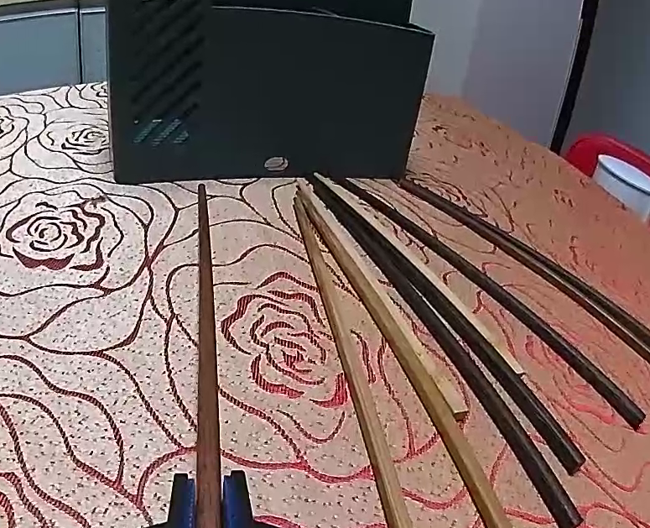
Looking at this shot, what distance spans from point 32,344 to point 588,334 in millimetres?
279

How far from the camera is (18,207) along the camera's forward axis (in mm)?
264

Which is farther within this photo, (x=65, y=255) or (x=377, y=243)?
(x=377, y=243)

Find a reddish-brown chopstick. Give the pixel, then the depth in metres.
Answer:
[207, 343], 0.194 metres

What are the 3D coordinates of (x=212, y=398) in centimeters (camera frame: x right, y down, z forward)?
(-3.8, 4.6, 16.9)

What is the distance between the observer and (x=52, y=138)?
1.184 feet

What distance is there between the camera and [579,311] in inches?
11.16

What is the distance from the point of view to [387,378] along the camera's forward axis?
20.1 centimetres

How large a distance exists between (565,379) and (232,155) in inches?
9.14

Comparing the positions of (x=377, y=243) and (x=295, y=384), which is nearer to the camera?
(x=295, y=384)

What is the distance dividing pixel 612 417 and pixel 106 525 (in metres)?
0.22

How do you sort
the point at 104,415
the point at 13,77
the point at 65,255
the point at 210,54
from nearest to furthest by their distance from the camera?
the point at 104,415
the point at 65,255
the point at 210,54
the point at 13,77

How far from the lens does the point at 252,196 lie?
31.2 centimetres

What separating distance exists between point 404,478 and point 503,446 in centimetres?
4.8

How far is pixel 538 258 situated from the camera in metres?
0.32

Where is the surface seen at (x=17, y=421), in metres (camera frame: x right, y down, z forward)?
(-0.102, 0.051, 0.145)

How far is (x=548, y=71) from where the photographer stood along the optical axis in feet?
3.54

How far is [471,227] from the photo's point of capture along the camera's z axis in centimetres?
33.8
